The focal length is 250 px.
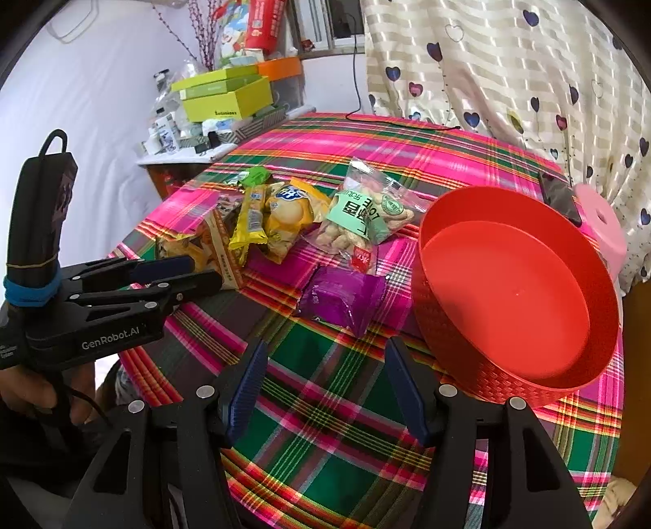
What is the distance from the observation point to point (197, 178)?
453 mm

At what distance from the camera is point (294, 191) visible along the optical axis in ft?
0.805

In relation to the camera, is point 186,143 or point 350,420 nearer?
point 350,420

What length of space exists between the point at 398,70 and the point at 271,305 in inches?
26.95

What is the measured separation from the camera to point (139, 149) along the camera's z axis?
0.839 m

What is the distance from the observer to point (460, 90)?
457 millimetres

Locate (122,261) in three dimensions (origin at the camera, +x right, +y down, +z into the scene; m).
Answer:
(-0.170, -0.013, 0.159)

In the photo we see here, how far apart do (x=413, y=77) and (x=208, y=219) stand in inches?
27.42

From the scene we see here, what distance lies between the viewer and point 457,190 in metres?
0.214

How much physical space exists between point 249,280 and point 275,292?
0.114 feet

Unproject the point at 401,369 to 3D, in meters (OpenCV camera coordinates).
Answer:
(0.030, 0.036, 0.089)

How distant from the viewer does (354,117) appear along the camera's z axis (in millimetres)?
591

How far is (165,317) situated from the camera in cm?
11.6

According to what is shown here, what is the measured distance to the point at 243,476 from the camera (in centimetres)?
12.8

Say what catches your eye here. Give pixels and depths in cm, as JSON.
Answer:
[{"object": "red basket", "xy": [448, 326], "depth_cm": 13.7}, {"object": "desk", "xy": [326, 456], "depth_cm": 13.7}, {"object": "purple packet", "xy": [342, 299], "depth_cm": 17.8}]

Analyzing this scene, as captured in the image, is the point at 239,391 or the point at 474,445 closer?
the point at 474,445

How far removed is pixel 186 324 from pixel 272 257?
0.368 ft

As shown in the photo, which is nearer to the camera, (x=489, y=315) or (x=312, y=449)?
(x=312, y=449)
